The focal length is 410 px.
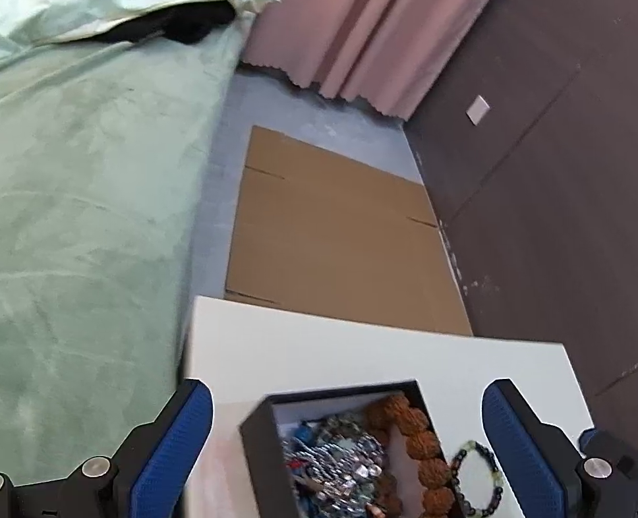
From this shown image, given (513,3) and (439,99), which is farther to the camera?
(439,99)

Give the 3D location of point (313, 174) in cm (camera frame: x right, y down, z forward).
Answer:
(-1.9, -26.2, 125.0)

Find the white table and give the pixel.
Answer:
(512, 369)

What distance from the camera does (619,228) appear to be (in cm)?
70.6

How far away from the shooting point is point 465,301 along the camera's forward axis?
114.6cm

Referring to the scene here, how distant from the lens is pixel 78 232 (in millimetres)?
274

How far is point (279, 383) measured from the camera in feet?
0.894

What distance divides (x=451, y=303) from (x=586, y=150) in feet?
1.889

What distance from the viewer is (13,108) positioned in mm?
318

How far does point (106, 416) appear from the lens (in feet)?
0.680

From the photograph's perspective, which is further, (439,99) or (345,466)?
(439,99)

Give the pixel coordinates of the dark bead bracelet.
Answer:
(476, 482)

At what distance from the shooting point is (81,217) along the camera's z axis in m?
0.284

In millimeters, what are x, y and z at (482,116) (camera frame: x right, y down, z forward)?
(550, -491, 1250)

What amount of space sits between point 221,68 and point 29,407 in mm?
524

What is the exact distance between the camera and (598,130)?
0.797m

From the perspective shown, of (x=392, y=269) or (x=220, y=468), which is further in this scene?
(x=392, y=269)

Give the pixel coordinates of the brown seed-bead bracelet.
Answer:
(423, 467)

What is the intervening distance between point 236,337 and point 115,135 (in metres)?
0.246

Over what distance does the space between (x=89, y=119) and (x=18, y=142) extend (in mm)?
85
